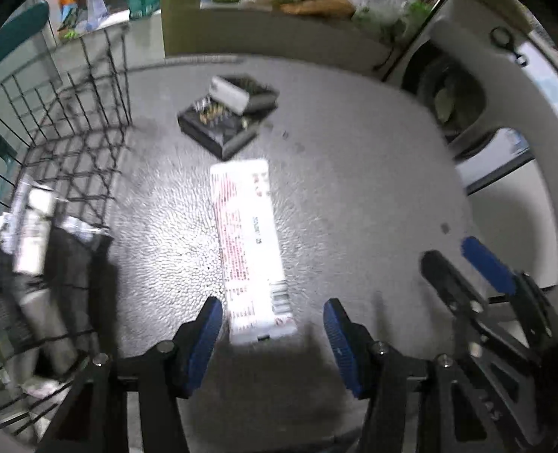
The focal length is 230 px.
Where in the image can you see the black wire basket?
(86, 137)

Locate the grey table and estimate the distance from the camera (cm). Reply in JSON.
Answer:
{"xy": [349, 174], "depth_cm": 22.1}

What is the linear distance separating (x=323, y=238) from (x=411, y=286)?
0.108 metres

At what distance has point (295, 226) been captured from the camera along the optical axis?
7.45 inches

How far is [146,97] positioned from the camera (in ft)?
0.660

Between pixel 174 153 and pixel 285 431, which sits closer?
pixel 285 431

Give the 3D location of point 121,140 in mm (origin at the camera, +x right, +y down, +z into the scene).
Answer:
(-155, -89, 179)

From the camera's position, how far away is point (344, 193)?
21.1cm

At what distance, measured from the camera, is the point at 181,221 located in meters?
0.170

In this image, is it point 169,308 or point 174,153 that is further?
point 174,153

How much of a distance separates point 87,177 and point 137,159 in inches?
2.22

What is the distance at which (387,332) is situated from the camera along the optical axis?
7.00 inches

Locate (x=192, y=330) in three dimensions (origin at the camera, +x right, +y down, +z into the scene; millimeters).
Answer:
(-36, 42, 83)

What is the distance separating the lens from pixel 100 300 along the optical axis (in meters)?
0.134

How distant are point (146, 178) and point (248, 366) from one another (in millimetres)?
174

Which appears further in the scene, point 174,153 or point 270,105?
point 270,105

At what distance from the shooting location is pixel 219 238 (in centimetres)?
17.2

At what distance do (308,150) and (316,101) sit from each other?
0.084m

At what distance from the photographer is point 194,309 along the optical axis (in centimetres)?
15.2
